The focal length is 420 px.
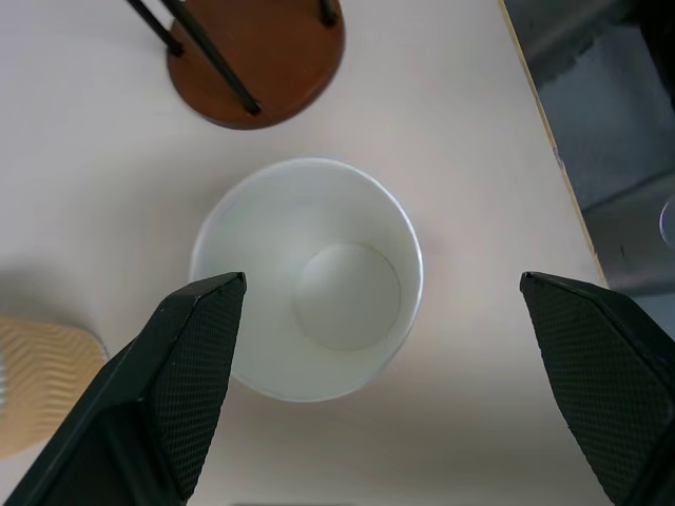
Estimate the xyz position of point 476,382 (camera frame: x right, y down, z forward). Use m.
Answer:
(0.067, 0.062, 0.201)

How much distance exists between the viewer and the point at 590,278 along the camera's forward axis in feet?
0.654

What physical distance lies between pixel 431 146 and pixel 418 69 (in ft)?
0.153

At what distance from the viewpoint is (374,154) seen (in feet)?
0.750

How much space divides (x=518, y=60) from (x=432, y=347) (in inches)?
6.40

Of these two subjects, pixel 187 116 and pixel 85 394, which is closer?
pixel 85 394

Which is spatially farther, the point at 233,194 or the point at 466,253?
the point at 466,253

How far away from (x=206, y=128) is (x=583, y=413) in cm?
23.3

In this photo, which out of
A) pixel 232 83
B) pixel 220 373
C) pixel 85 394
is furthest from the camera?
pixel 232 83

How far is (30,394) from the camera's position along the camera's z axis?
17.3 cm

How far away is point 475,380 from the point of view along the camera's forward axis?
20.2 cm

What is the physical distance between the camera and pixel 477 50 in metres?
0.230

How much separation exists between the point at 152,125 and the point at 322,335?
0.534ft

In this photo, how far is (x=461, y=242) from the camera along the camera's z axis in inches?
8.47

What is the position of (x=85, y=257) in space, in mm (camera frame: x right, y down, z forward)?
(-148, 1, 242)

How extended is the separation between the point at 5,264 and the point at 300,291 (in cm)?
18.9

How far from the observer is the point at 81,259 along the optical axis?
0.243 metres

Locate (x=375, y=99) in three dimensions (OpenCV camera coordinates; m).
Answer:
(0.021, -0.088, 0.233)

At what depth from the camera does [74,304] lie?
0.783 ft

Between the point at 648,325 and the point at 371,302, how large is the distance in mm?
146

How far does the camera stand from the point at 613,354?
2.72 inches

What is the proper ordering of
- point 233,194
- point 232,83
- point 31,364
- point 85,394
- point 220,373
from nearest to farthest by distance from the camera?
point 85,394 < point 220,373 < point 233,194 < point 31,364 < point 232,83
